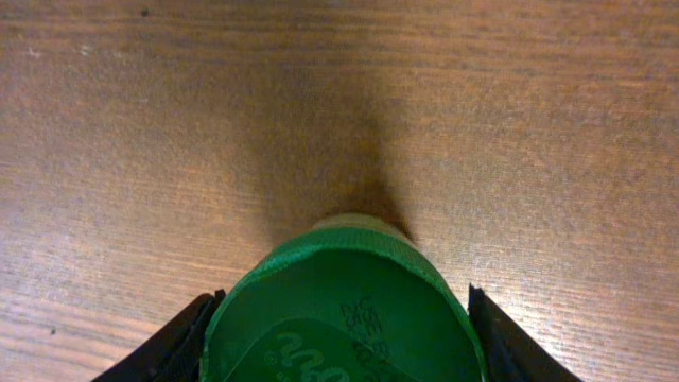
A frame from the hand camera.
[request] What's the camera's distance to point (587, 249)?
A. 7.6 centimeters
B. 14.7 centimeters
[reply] B
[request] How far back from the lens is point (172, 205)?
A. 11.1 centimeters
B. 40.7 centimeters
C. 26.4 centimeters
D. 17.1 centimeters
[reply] D
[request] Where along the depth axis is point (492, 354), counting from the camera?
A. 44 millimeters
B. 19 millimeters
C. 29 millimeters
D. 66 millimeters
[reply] D
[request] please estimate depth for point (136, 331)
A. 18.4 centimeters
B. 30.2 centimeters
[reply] A
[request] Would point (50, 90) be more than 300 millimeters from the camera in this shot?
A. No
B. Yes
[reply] A
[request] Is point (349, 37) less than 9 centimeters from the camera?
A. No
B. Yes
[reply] A
